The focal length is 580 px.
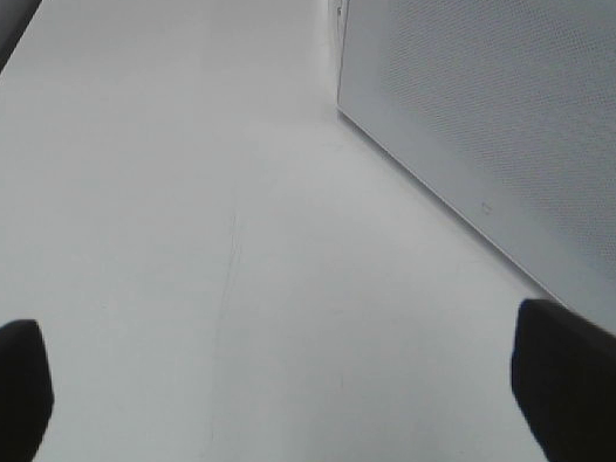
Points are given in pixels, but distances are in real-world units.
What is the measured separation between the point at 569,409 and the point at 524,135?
297 millimetres

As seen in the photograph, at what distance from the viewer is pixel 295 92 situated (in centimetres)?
56.6

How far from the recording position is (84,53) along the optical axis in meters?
0.601

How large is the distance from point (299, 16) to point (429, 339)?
0.412m

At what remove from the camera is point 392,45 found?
43.9 cm

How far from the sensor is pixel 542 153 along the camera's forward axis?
0.367 metres

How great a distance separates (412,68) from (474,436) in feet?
0.844

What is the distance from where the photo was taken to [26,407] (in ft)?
0.359

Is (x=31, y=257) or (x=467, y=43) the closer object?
(x=467, y=43)

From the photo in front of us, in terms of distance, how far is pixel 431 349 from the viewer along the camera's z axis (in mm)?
400

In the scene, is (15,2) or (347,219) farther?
(15,2)

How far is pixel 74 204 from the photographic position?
47.3 centimetres

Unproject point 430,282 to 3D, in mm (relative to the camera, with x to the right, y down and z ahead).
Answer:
(90, 38, 434)

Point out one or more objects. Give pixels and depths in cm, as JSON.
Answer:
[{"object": "dotted white panel", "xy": [498, 108], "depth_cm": 38.0}]

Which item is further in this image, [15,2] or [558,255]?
[15,2]

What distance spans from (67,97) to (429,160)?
0.353 metres

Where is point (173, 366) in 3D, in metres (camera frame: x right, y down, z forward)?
(-0.090, 0.090, 0.387)

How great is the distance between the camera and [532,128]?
0.365 meters
